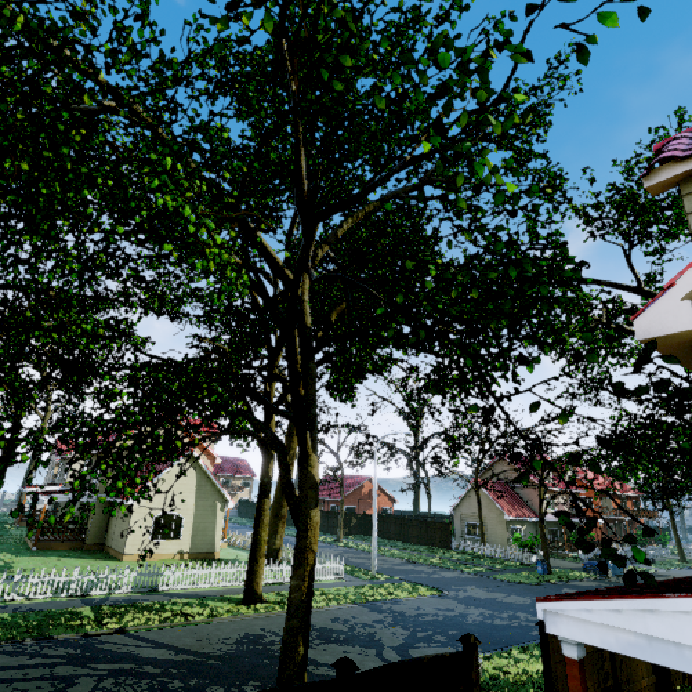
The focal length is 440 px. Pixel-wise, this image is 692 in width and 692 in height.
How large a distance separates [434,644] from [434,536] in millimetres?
30490

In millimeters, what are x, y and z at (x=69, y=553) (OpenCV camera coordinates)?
(-17099, 12700, 26783)

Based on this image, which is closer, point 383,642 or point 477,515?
point 383,642

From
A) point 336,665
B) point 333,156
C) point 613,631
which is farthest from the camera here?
point 333,156

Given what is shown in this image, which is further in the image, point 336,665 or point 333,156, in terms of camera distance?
point 333,156

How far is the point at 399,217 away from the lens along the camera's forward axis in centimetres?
1664

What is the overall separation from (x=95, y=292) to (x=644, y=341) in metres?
17.6

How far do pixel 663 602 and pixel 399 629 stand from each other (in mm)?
15462

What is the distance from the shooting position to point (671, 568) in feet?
144

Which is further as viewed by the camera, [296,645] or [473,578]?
[473,578]

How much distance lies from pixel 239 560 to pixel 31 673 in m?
18.8

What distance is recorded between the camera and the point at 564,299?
581cm

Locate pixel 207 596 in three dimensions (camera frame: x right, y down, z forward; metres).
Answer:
(-6.12, 10.88, 19.50)

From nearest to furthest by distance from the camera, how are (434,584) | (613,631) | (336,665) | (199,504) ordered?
1. (613,631)
2. (336,665)
3. (434,584)
4. (199,504)

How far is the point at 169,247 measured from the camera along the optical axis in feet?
28.3

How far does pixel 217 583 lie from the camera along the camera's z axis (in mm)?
21879

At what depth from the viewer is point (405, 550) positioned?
4183cm

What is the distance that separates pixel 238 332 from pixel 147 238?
63.7 ft

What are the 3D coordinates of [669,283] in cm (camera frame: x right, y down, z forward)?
(320, -63, 460)

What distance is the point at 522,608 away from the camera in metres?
22.5

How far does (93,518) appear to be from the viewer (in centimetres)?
2891

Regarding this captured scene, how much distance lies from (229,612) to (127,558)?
11.5m

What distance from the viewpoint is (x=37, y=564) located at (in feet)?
74.8
